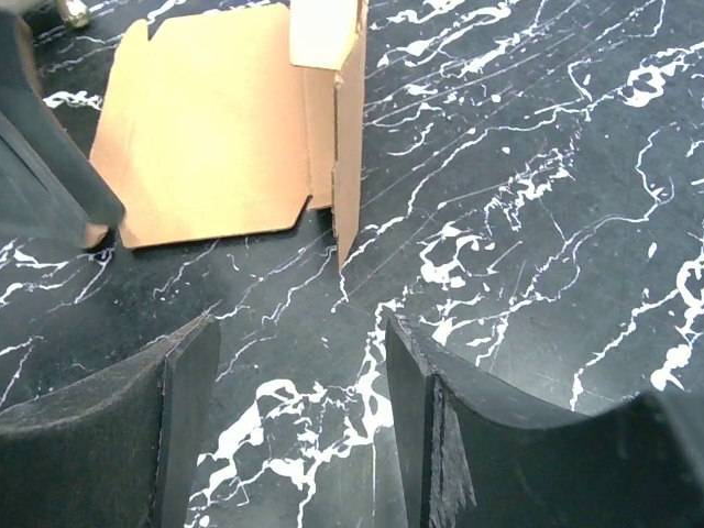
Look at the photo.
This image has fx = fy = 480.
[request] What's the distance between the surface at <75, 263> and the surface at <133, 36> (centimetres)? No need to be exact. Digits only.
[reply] 24
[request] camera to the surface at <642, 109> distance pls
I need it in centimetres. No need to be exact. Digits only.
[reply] 32
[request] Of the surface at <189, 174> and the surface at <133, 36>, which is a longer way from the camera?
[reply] surface at <133, 36>
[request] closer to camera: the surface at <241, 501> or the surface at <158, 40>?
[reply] surface at <241, 501>
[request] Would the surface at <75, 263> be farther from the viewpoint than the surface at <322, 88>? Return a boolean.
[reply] false
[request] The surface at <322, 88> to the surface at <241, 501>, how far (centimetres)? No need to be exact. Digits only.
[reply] 28
